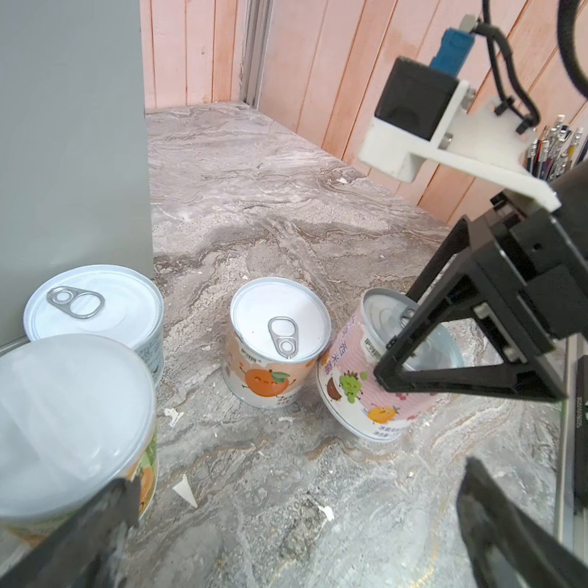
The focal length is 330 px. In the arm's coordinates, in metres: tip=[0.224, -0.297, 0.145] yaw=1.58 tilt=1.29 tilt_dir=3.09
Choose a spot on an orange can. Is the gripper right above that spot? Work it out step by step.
Orange can: pixel (272, 356)
Spot straight below the gripper: (237, 584)
Offset right in the image ≈ 0.004 m
Offset up in the image ≈ 0.102 m
Image right, in the arm's axes = (cos(yaw), sin(yaw)) = (cos(1.58), sin(1.58)) = (-0.009, 1.000)
Image up, in the arm's axes = (-sin(yaw), cos(yaw)) = (-1.000, -0.009)
Move = offset right × image right + offset up × image up = 0.004 × (-0.009, 1.000) + 0.102 × (-1.000, -0.009) = (-0.102, 0.003) m
Goal = tip + move = (0.224, -0.297) + (-0.102, 0.003) = (0.122, -0.294) m
Length of the move = √((-0.102)² + 0.003²) = 0.102 m
Lined up (within 0.02 m)? 0.102 ≥ 0.02, so no
